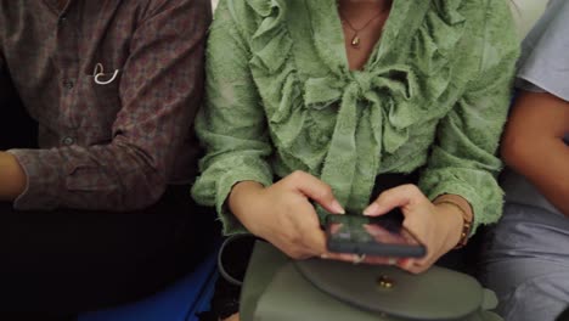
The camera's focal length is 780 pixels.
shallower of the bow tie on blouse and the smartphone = The smartphone
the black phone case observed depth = 3 ft
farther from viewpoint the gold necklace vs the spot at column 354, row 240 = The gold necklace
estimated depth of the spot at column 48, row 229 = 4 ft
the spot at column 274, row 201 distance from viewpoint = 4 ft
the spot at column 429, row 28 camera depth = 4 ft
